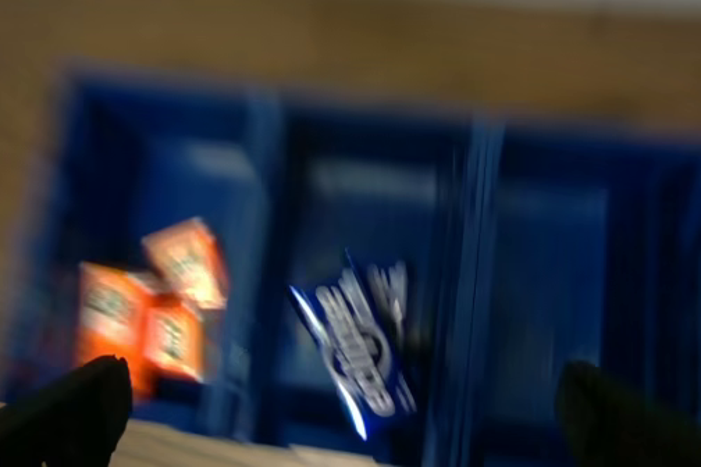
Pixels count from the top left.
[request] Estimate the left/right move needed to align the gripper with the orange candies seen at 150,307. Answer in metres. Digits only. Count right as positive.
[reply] -0.105
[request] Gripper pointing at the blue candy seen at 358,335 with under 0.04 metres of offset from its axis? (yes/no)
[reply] no
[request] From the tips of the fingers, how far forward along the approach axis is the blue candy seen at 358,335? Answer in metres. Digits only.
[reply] 0.092
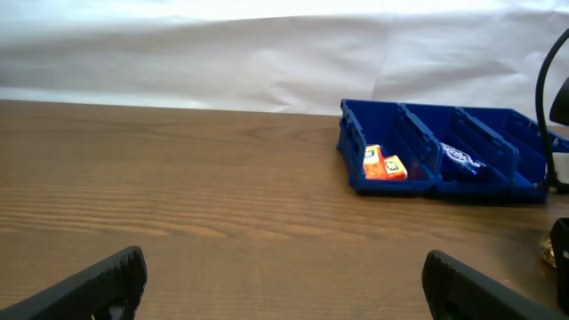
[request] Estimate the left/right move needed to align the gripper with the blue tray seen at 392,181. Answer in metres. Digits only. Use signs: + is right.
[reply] 0.132
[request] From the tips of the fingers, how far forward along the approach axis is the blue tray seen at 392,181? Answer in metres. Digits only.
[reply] 0.261
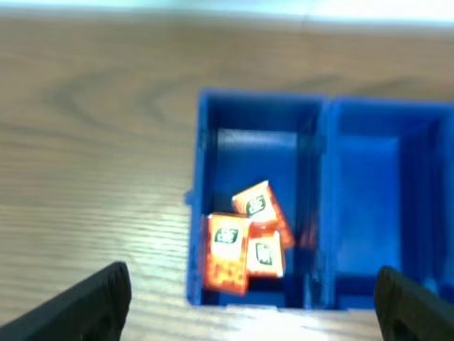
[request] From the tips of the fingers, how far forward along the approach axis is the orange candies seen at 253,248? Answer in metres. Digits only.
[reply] 0.133
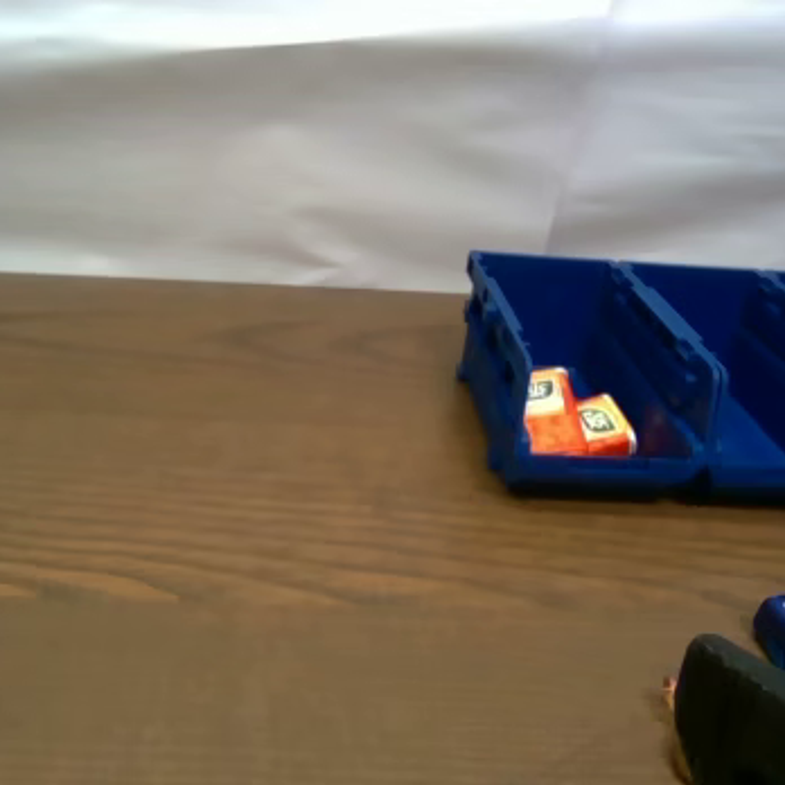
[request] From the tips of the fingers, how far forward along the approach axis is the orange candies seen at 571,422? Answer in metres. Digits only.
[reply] 0.286
